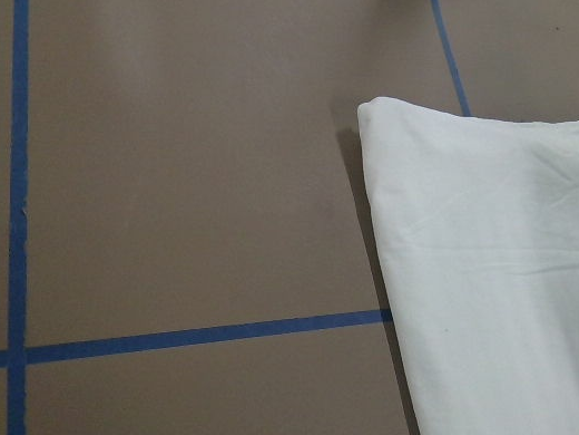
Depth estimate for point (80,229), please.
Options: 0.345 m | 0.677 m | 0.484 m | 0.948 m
0.345 m
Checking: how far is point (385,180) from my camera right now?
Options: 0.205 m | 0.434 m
0.434 m
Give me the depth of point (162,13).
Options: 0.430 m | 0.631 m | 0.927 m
0.430 m
